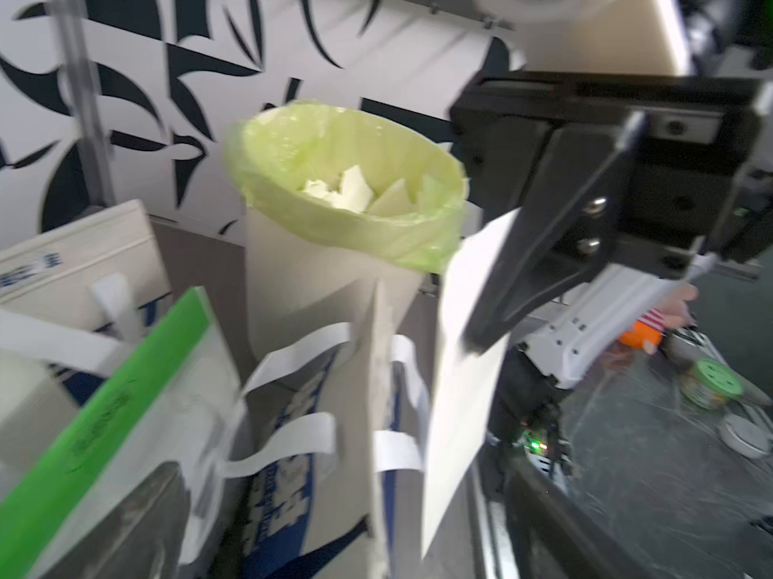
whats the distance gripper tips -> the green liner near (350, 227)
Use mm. About 264 mm
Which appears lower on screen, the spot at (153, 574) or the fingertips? The spot at (153, 574)
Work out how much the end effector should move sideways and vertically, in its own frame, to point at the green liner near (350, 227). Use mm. 12 mm right, 37 mm down
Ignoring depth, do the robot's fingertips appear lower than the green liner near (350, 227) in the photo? Yes
